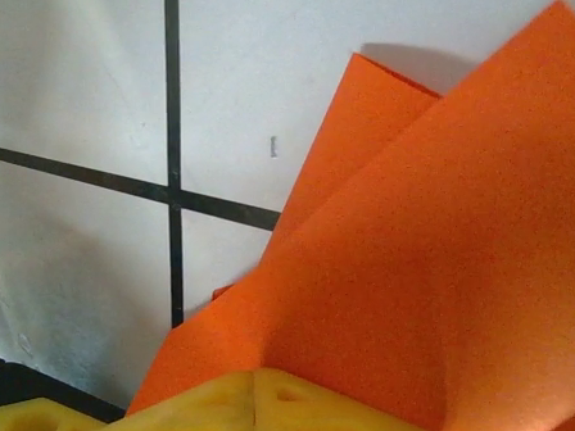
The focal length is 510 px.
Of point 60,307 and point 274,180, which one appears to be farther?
point 60,307

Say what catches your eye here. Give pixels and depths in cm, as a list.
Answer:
- orange layers (448, 270): 6.8 cm

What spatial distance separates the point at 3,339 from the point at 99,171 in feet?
0.307

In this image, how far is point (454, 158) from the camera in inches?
2.56

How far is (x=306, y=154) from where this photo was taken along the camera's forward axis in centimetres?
8.6

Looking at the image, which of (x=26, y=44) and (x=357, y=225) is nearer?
(x=357, y=225)

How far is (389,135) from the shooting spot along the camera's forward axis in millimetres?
74

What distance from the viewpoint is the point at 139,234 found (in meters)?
0.115

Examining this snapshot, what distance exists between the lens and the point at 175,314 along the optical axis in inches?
4.49

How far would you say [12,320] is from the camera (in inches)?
6.39

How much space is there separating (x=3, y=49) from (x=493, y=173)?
0.423ft

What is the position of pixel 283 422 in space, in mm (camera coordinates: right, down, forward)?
(-1, 29, 70)

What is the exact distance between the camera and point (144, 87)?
0.339 feet

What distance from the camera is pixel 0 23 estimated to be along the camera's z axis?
0.129 metres

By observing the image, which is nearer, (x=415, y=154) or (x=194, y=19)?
(x=415, y=154)

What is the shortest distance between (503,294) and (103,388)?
11.5cm

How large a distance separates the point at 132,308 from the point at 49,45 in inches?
2.67

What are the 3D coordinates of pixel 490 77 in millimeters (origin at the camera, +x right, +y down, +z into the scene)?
(24, -17, 63)
